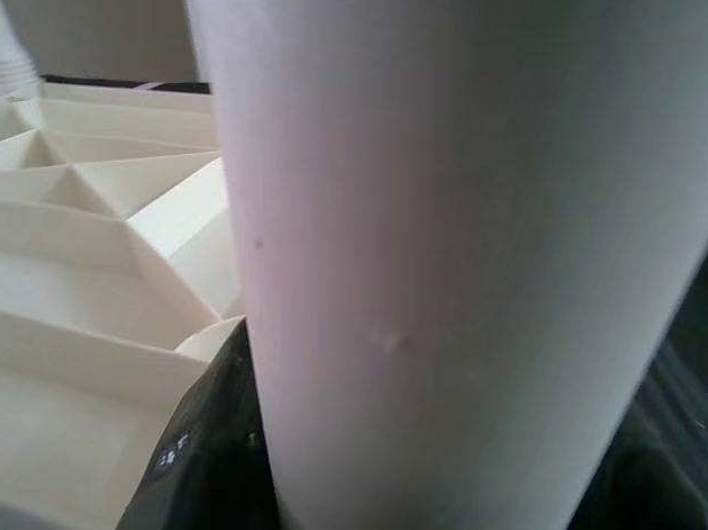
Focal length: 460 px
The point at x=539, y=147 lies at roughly 4.2 centimeters from the camera.
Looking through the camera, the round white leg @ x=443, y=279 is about 4.8 centimeters away.
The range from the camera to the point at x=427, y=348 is 5.2 centimeters.
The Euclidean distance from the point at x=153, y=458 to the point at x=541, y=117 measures 6.3 centimeters.
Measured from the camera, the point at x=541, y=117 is 4.1 centimeters away.
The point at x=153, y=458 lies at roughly 6.2 centimeters from the camera.
